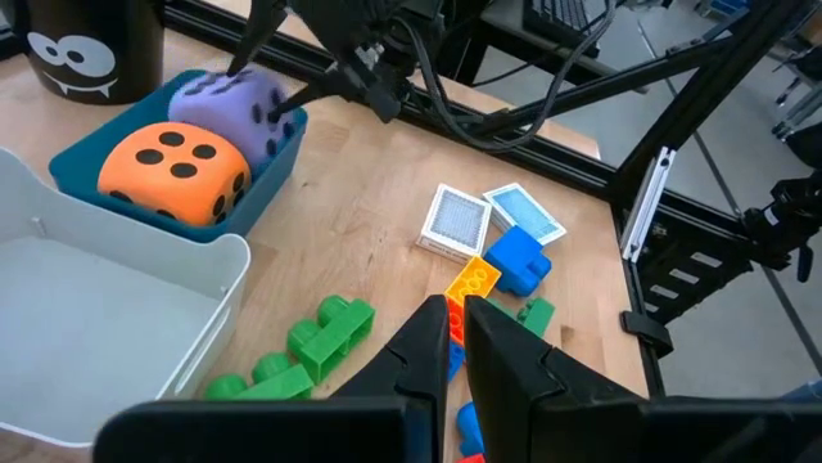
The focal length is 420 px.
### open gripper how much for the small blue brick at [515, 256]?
Approx. 5.8 cm.

